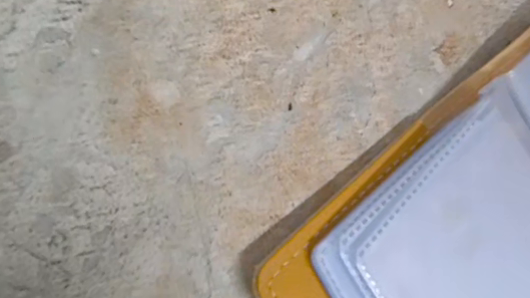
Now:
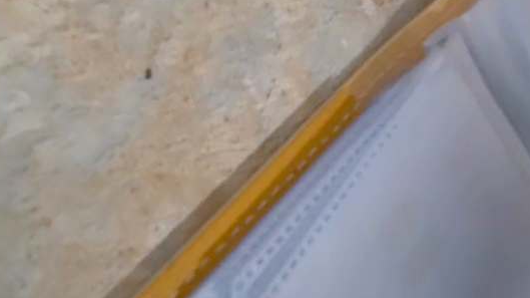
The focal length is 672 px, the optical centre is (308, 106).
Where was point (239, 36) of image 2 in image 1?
[347, 85]
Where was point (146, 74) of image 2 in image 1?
[289, 107]
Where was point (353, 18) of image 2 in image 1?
[427, 74]
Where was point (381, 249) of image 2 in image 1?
[441, 231]
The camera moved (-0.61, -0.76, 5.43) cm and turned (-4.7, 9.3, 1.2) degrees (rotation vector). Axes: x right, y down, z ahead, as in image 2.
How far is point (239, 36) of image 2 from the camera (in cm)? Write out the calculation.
Match in image 1: (347, 85)
Lens distortion: small
Corrected for the turn = (347, 85) rotated by (4.7, -9.3, -1.2) degrees = (236, 30)
Disparity in y = 30 − 36 = -6 px, too small to triangulate
Depth by eye ≈ 10.7 cm
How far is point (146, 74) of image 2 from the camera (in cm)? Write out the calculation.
Match in image 1: (289, 107)
Lens distortion: small
Corrected for the turn = (289, 107) rotated by (4.7, -9.3, -1.2) degrees = (177, 53)
Disparity in x = 177 − 146 = 31 px
Pixels from centre = 177 − 308 = -131 px
Depth = (focal length × move right − pixels from centre × move ahead) ÷ disparity = (672 × (-0.61) − (-131) × 5.43) ÷ 31 = (-409.92 − (-711.33)) ÷ 31 = 301.41 ÷ 31 = 9.7 cm
